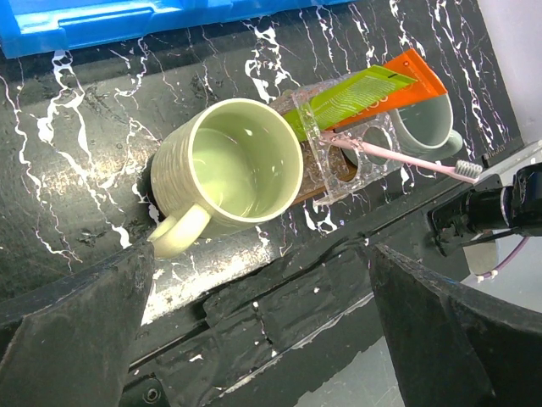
[request] Check which of point column 58, row 307 and point column 525, row 80 is farther from the camera.
[reply] point column 525, row 80
[request] What's the camera depth reading for point column 245, row 214?
[reply] 33.3 cm
[request] 100 cm — is point column 343, row 28 closer than that to the camera? True or false?
[reply] true
